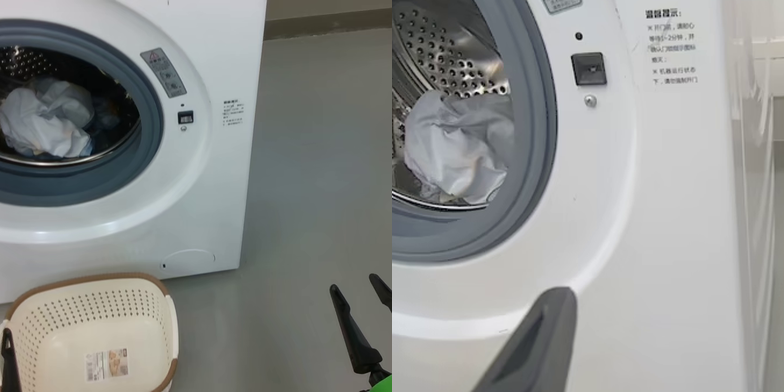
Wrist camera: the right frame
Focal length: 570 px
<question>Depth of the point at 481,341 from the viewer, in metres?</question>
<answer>0.527</answer>
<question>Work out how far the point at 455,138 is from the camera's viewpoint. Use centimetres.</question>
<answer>57.0</answer>
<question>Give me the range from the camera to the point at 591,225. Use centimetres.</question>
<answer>44.0</answer>
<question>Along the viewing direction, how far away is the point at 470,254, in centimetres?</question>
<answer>50.4</answer>
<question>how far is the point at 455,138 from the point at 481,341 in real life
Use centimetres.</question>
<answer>19.3</answer>
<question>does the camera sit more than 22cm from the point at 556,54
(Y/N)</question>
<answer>Y</answer>
